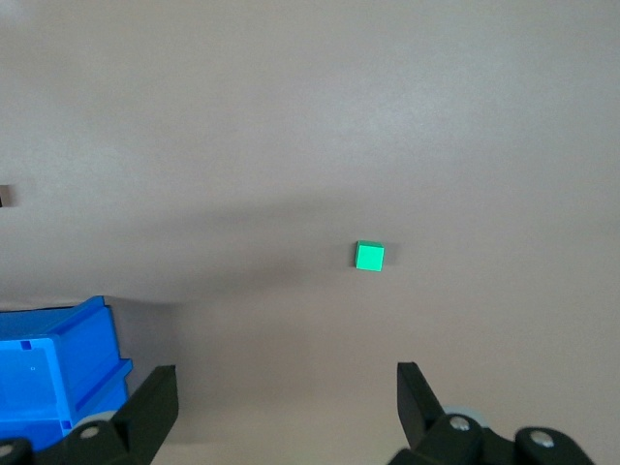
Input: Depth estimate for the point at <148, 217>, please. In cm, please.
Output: The point at <148, 217> sits about 58.0 centimeters away.
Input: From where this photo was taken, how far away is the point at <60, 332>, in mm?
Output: The depth is 490 millimeters.
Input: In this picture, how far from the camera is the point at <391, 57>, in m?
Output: Approximately 0.503 meters.
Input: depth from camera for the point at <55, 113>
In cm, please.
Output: Approximately 55.5 centimeters.
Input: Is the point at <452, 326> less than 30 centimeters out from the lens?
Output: no
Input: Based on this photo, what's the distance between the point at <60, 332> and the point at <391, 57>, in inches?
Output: About 22.6 inches apart.
